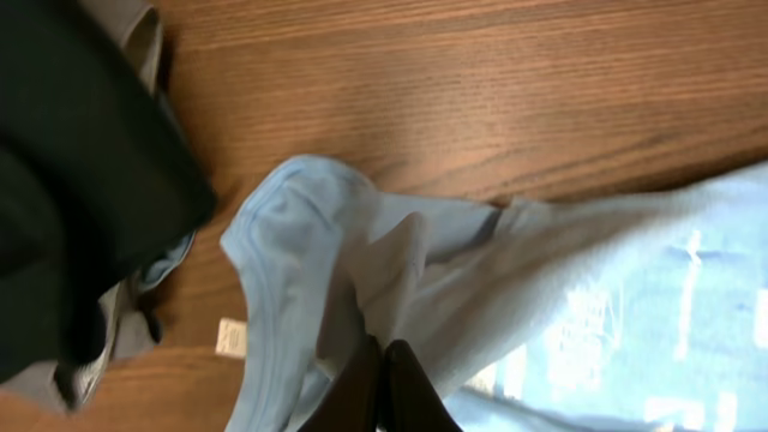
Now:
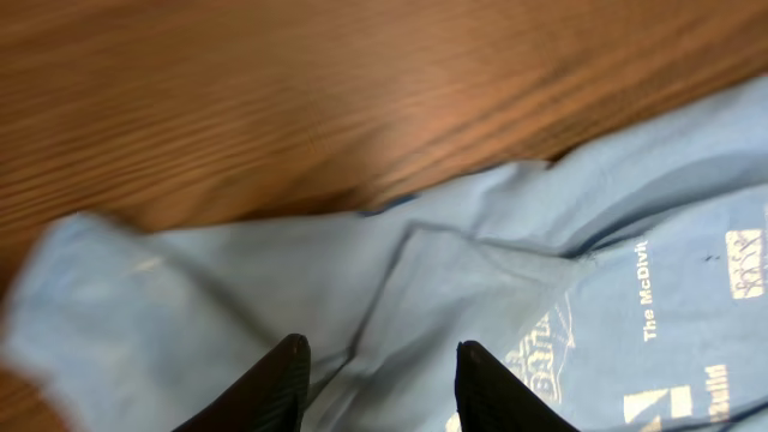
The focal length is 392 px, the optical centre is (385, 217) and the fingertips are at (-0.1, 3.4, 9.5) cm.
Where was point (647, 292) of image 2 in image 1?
[686, 321]
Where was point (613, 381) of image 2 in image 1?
[643, 383]
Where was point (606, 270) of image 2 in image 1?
[655, 293]
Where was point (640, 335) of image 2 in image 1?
[672, 354]
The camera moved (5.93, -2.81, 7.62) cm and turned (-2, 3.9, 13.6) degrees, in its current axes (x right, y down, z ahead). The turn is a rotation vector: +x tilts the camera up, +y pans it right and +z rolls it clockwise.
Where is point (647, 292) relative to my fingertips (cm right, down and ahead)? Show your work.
In image 1: (686, 321)
Lens distortion: small
With the camera's turn undone = (686, 321) rotated by (2, -3.9, -13.6) degrees = (658, 236)
Disparity in y = 236 − 292 = -56 px
Pixels from centre = 236 − 217 = 19 px
Depth = (focal length × move down − pixels from centre × move ahead) / disparity = (392 × (-2.81) − 19 × 7.62) / (-56) = (-1101.52 − 144.78) / (-56) = -1246.3 / (-56) = 22.3 cm
Right of the camera ≈ 15.1 cm
Down from the camera ≈ 4.3 cm
Offset = (right, down, depth) − fingertips = (15.1, 4.3, 22.3) − (-0.1, 3.4, 9.5) = (15.2, 0.9, 12.8) cm
If I closed now, would that point be between the fingertips? no
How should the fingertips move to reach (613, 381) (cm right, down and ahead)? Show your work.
In image 1: (643, 383)
Lens distortion: small
With the camera's turn undone = (643, 383) rotated by (2, -3.9, -13.6) degrees = (632, 302)
Disparity in y = 302 − 381 = -79 px
Pixels from centre = 302 − 217 = 85 px
Depth = (focal length × move down − pixels from centre × move ahead) / disparity = (392 × (-2.81) − 85 × 7.62) / (-79) = (-1101.52 − 647.7) / (-79) = -1749.22 / (-79) = 22.1 cm
Right of the camera ≈ 13.0 cm
Down from the camera ≈ 9.4 cm
Offset = (right, down, depth) − fingertips = (13.0, 9.4, 22.1) − (-0.1, 3.4, 9.5) = (13.1, 6.0, 12.6) cm
If I closed now, would that point be between the fingertips? no
